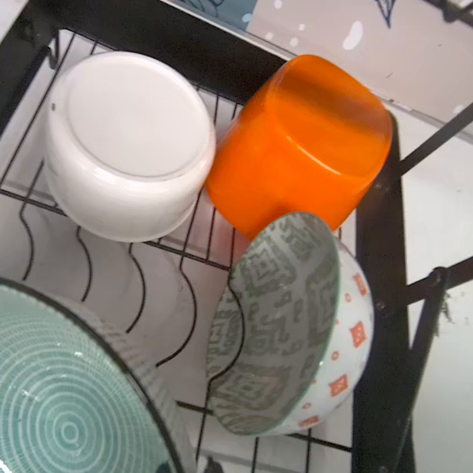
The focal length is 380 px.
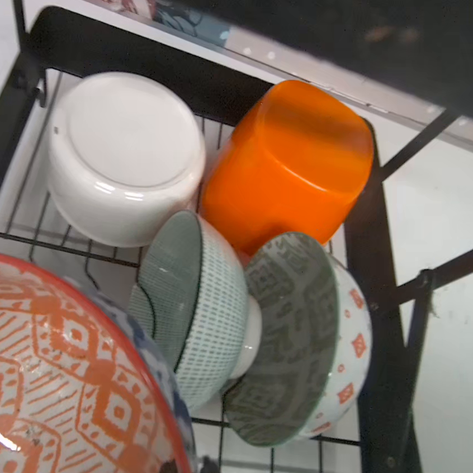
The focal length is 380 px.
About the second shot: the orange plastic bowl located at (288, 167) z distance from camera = 233 mm
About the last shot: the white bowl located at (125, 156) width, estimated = 98 mm
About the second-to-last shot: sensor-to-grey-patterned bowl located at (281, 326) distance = 256 mm
